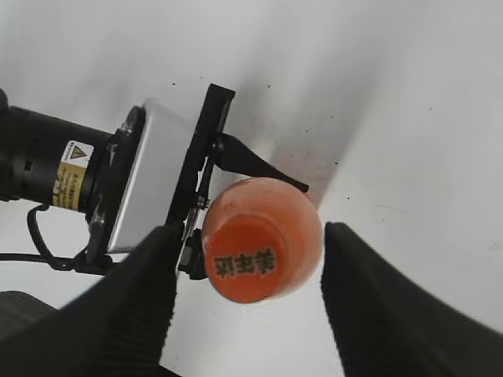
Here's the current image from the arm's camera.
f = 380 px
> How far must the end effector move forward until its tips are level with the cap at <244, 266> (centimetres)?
0.6
